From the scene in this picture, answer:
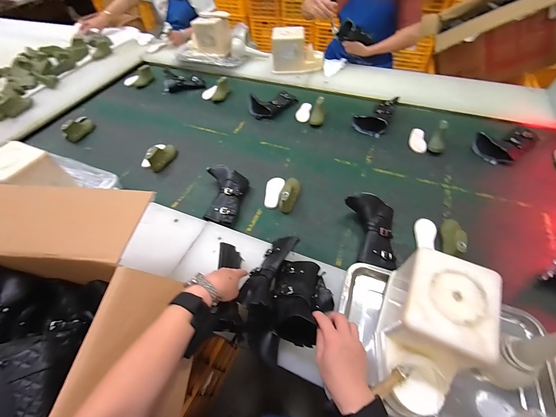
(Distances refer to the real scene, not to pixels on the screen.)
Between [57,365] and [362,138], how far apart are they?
3.407ft

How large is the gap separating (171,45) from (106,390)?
5.666 feet

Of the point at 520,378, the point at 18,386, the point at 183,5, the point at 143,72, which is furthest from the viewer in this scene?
the point at 183,5

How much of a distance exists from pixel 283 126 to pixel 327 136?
19.0cm

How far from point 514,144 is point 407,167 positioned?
36.8cm

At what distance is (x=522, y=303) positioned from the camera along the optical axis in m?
0.642

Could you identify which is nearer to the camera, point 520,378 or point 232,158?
point 520,378

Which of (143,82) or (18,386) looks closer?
(18,386)

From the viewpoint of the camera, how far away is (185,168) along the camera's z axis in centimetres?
93.3

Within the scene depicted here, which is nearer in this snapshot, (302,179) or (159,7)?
(302,179)

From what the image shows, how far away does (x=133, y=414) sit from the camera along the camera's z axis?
0.270 metres

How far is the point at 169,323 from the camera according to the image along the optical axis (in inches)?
13.20

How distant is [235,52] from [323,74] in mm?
492

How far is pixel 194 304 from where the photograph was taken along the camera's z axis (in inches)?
14.07

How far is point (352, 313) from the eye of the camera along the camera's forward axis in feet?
1.786

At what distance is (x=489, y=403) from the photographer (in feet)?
1.533

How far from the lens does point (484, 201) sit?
737 millimetres

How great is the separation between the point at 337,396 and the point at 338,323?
0.323 feet

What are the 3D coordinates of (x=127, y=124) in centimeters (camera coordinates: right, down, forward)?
(-67.8, -38.2, 114.2)

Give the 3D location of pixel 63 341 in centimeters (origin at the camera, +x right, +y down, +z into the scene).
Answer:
(-35.2, 21.8, 41.4)

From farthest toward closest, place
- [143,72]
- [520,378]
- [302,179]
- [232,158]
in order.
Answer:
[143,72] > [232,158] > [302,179] > [520,378]

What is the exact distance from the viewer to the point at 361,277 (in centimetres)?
61.4

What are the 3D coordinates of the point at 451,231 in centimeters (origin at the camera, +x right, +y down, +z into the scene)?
(44.5, 5.8, 64.9)
